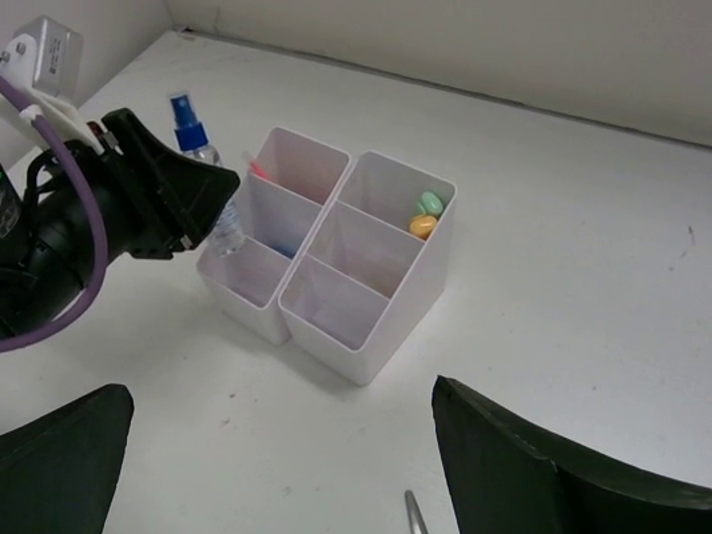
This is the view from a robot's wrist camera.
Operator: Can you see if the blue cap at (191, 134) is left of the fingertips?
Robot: yes
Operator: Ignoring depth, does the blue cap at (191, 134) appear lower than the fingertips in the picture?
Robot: no
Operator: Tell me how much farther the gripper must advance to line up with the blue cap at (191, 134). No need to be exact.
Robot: about 11 in
